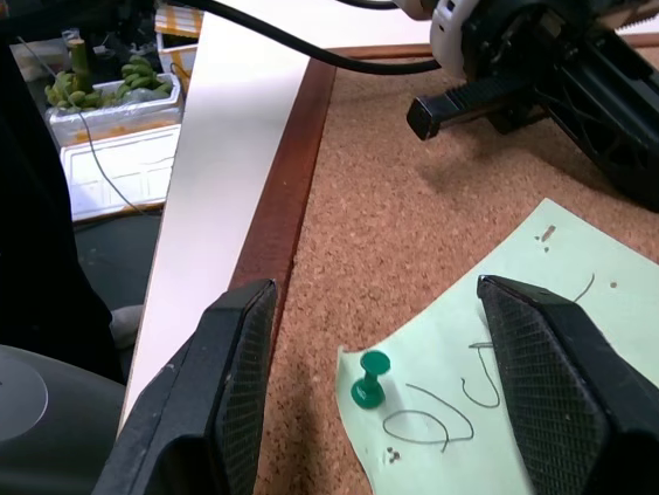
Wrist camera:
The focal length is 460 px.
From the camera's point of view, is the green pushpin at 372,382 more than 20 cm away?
nope

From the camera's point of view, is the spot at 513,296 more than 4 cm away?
yep

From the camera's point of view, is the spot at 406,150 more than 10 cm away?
yep

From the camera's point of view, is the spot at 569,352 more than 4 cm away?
yep

